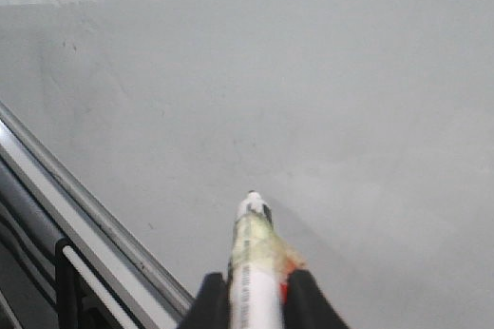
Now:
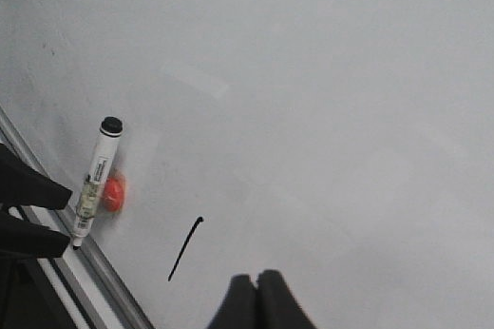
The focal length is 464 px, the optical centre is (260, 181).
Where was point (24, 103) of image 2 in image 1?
[55, 120]
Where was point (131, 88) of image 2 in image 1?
[174, 54]
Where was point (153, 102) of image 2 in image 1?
[206, 61]
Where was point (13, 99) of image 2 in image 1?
[44, 120]
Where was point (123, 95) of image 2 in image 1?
[166, 67]
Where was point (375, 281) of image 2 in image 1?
out of view
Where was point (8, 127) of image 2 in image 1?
[44, 154]
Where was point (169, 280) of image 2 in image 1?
hidden
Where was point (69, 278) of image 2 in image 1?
[141, 313]
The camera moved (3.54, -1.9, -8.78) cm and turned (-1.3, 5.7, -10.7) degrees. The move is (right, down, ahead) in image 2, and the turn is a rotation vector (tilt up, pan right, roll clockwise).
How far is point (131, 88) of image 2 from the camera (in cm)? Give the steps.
In image 1: (174, 54)
Lens distortion: small
With the camera's turn undone = (174, 54) rotated by (1.3, -5.7, 10.7) degrees = (152, 21)
Disparity in y = 21 − 88 = -67 px
Pixels from centre = 21 − 181 = -160 px
Depth = (focal length × move down − pixels from centre × move ahead) / disparity = (464 × (-1.9) − (-160) × (-8.78)) / (-67) = (-881.6 − 1404.8) / (-67) = -2286.4 / (-67) = 34.1 cm
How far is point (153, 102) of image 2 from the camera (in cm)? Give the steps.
In image 1: (206, 61)
Lens distortion: small
With the camera's turn undone = (206, 61) rotated by (1.3, -5.7, 10.7) degrees = (183, 35)
Disparity in y = 35 − 102 = -67 px
Pixels from centre = 35 − 181 = -146 px
Depth = (focal length × move down − pixels from centre × move ahead) / disparity = (464 × (-1.9) − (-146) × (-8.78)) / (-67) = (-881.6 − 1281.88) / (-67) = -2163.48 / (-67) = 32.3 cm
